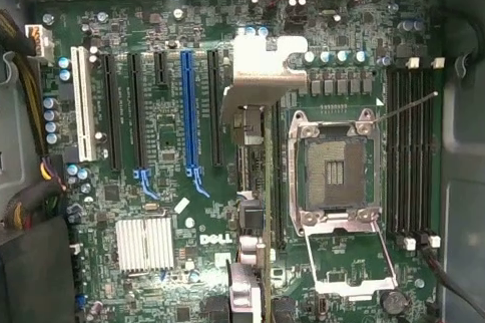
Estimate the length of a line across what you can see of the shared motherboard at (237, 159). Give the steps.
Real size: about 30.3 cm
Opposite edges: (65, 173), (437, 145)
Size in the image = sqrt((437 - 65)^2 + (173 - 145)^2) = 373 px
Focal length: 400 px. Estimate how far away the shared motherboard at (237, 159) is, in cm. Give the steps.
Depth = focal length * real size / size in the image = 400 * 30.3 / 373 = 32.5 cm
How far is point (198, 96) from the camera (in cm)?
31.3
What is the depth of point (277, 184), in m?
0.321
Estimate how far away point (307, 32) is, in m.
0.312
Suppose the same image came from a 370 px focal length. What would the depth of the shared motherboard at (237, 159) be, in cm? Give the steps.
Depth = focal length * real size / size in the image = 370 * 30.3 / 373 = 30.1 cm
